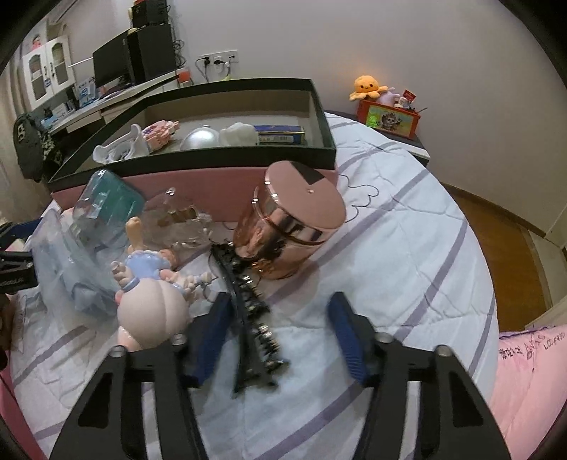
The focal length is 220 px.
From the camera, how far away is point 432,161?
1168mm

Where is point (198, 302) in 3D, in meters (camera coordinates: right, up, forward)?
(-0.047, -0.035, 0.119)

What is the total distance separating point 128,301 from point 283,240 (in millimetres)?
80

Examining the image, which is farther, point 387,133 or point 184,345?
point 387,133

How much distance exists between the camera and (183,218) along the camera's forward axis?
0.131 metres

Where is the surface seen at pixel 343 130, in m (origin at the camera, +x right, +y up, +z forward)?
(0.083, 0.144, 0.245)

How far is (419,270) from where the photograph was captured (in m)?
0.126

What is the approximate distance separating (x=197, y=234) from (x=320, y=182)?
0.085m

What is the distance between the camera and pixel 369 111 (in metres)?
0.896

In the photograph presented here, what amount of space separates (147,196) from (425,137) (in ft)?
5.058

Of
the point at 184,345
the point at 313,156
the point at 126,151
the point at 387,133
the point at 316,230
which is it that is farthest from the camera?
the point at 387,133

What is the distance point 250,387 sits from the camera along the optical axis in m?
0.090

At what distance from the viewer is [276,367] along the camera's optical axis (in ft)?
0.303

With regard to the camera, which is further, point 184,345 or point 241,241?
point 241,241

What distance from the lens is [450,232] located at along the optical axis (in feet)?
0.478

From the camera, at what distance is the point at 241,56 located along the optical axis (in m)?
0.928

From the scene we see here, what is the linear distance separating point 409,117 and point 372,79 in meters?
0.268
